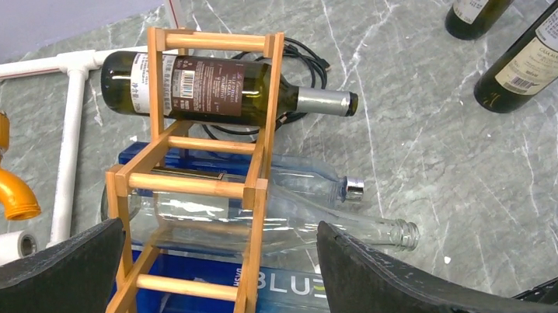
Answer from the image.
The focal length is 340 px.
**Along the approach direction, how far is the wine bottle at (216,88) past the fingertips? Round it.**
Around 23 centimeters to go.

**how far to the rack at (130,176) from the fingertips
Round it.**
Around 15 centimeters, I'd say.

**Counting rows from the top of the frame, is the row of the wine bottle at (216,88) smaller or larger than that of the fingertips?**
The row number is smaller for the wine bottle at (216,88).

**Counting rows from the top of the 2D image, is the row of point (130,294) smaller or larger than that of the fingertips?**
The row number is larger for point (130,294).

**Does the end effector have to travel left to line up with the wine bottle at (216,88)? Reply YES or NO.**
YES

